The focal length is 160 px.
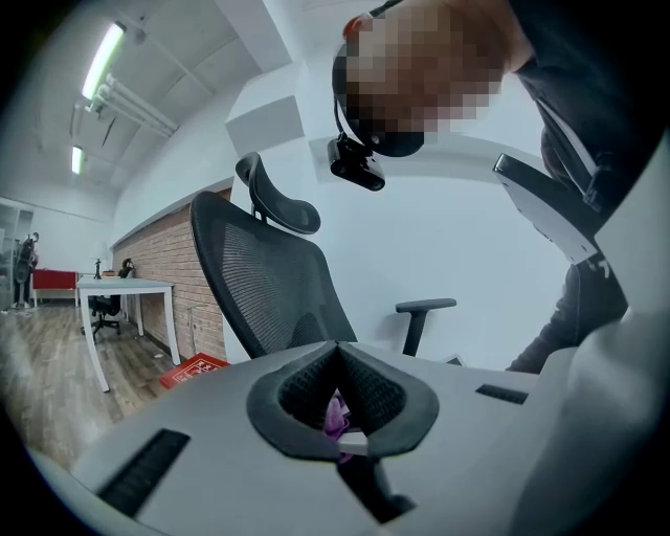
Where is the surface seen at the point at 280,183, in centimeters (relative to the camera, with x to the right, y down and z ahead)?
(-22.3, -35.3, 61.3)

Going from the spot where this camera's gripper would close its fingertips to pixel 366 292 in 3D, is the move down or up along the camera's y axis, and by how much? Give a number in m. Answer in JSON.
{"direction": "down", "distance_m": 0.065}

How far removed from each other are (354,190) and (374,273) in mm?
417

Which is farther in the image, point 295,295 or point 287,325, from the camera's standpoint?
point 295,295

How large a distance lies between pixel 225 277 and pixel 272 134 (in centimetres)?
78.5

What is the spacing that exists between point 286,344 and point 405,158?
3.037 ft

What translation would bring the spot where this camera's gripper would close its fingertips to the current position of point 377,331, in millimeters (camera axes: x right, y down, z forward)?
(194, 239, 551)

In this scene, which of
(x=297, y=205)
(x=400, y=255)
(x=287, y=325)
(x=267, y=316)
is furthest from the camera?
(x=400, y=255)

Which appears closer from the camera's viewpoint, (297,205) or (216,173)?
(297,205)

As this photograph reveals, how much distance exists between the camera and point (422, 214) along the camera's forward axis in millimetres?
646

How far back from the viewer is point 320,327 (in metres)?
0.372

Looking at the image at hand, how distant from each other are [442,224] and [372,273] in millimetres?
399

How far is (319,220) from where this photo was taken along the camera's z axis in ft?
1.883

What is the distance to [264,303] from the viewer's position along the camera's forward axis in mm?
240

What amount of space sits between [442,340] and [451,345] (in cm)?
5.9

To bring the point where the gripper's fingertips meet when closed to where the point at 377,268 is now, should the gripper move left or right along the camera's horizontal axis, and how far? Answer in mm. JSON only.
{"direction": "right", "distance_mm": 191}

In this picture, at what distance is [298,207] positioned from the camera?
500 mm

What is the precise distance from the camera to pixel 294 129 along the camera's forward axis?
582 millimetres

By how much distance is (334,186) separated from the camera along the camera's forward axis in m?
0.751

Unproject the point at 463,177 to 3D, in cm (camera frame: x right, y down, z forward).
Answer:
(66.4, -45.0, 60.1)

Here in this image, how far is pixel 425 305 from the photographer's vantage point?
0.534m

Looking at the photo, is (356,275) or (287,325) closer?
(287,325)

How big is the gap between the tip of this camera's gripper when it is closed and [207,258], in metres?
0.183

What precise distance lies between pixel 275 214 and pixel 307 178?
39.0 centimetres

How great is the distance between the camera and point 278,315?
25.8 centimetres

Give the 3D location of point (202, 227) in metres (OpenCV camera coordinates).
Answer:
(-0.170, -0.050, 0.170)

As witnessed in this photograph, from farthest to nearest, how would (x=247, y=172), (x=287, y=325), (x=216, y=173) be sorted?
(x=216, y=173)
(x=247, y=172)
(x=287, y=325)
